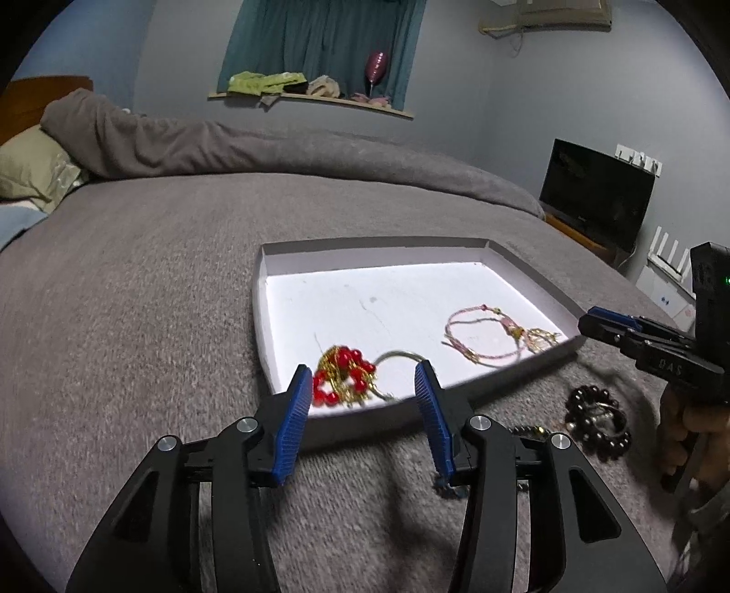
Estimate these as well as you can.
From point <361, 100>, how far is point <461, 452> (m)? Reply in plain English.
The distance separating point <361, 100> and point <461, 452> is roughly 2.680 m.

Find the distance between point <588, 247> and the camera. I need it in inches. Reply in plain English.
Point <588, 247> sits 41.6 in from the camera.

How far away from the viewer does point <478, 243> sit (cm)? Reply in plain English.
Measured from the camera, point <478, 243> is 34.9 cm away.

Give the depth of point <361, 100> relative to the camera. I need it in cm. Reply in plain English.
From where the picture was taken, point <361, 100> is about 202.9 cm away.

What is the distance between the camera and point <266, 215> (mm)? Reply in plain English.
Point <266, 215> appears at a camera distance of 415 mm.

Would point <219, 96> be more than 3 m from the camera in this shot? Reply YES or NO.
NO.

